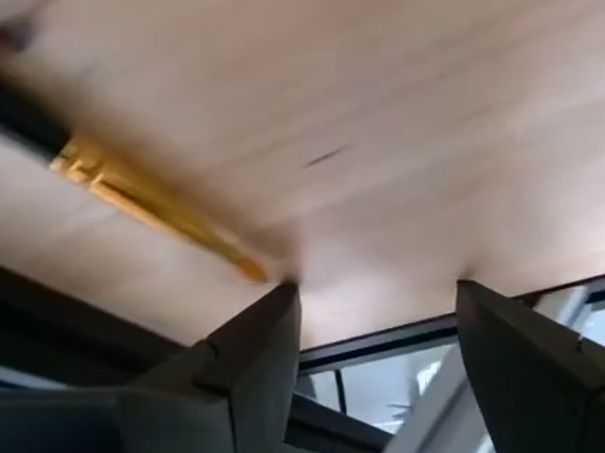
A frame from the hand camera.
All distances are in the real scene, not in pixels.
Operator: Compute the norm of the vector from the point at [208, 307] to the point at [347, 157]. Tell me briefly.
Robot: I'd say 2.4 in.
Operator: What's the depth to the point at [281, 201]? Tell me briefly.
Robot: About 2.9 in from the camera.
Operator: Which would the camera see as farther away: the point at [448, 159] or the point at [52, 342]? Tell me briefly.
Robot: My answer is the point at [52, 342].
Operator: I'd like the distance from the camera to the point at [347, 157]. Tell me briefly.
Robot: 2.6 in from the camera.
Operator: Kindly provide the distance between the point at [586, 244] and the point at [281, 201]. Tell me briefly.
Robot: Best guess: 2.5 in.
